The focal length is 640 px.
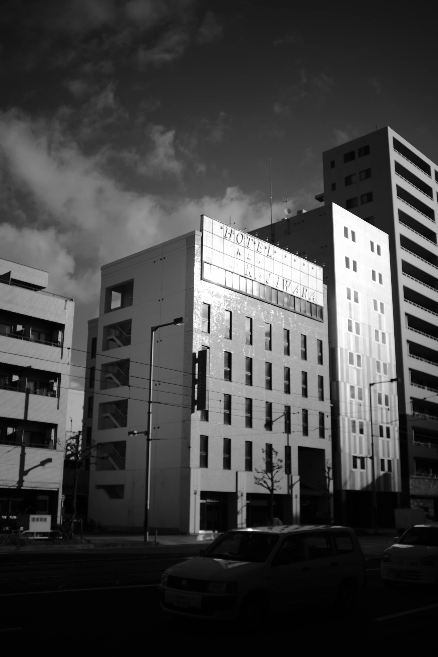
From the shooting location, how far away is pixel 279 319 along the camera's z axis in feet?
203

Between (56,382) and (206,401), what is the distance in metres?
13.5

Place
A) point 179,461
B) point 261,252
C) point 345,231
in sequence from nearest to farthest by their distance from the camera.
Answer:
1. point 179,461
2. point 261,252
3. point 345,231

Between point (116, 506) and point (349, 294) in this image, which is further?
point (349, 294)

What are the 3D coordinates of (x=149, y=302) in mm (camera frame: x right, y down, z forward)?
(-6194, -2285, 56750)

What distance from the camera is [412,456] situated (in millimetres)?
73812

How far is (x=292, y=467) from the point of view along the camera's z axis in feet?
195

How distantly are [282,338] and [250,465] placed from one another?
1304cm

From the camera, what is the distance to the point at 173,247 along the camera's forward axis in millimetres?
56312

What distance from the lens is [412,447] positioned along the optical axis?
7400 centimetres

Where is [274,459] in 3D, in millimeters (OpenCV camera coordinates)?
(5020, 11914, 57906)

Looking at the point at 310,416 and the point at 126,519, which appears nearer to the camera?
the point at 126,519

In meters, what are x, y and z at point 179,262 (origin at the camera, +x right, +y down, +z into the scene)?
(-3.48, -5.74, 55.38)

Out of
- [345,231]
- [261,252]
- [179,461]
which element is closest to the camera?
[179,461]

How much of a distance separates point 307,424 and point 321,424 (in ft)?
7.30

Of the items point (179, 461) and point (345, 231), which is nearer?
point (179, 461)

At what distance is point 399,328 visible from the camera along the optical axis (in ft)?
249

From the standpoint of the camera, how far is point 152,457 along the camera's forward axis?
53125mm

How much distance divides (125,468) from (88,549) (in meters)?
24.2

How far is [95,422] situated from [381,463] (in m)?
31.8

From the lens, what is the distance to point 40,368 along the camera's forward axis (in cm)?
4353

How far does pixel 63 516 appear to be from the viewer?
185 ft

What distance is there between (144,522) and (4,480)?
973cm
